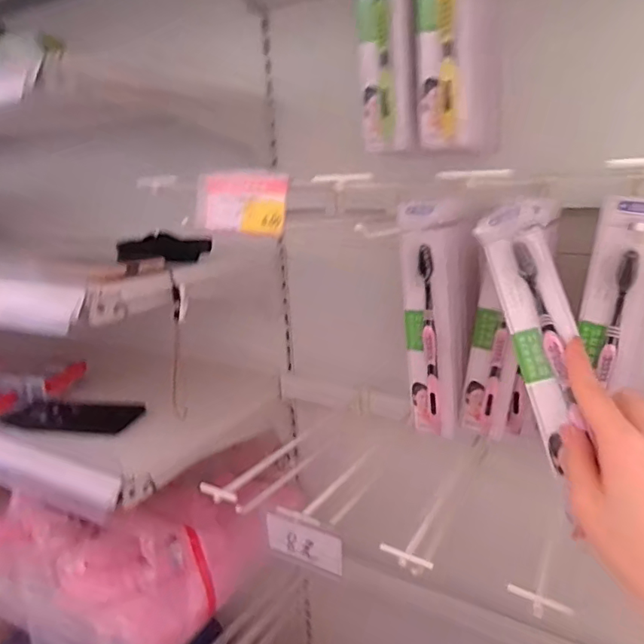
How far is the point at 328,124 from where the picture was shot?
0.723 meters

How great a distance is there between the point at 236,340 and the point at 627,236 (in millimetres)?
498

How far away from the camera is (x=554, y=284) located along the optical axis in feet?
1.211

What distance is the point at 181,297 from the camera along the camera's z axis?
56.4 centimetres

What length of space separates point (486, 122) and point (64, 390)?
679 millimetres

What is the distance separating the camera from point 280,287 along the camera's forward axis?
76.0cm

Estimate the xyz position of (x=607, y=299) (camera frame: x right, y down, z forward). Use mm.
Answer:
(230, -19, 403)

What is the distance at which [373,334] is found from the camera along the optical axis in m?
0.796

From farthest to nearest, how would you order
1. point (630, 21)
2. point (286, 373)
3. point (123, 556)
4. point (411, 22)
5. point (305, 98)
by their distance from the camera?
1. point (286, 373)
2. point (305, 98)
3. point (123, 556)
4. point (630, 21)
5. point (411, 22)

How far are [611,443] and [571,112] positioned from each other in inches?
18.27

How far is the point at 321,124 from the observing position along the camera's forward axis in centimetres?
72.2

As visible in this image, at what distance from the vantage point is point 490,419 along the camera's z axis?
0.501 metres

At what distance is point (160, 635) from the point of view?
0.563 m

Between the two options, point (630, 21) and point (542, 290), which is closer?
point (542, 290)

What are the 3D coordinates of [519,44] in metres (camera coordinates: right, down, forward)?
(0.217, -0.305, 0.547)

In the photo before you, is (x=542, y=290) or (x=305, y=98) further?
(x=305, y=98)

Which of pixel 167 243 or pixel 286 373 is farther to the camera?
pixel 286 373

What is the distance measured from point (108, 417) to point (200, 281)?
214 mm

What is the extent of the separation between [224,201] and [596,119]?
48.4 cm

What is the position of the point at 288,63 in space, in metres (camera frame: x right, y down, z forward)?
(-0.045, -0.351, 0.683)

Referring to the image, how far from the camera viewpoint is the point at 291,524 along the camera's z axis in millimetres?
421

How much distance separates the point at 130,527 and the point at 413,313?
1.503 feet

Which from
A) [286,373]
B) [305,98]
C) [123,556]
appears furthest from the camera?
[286,373]
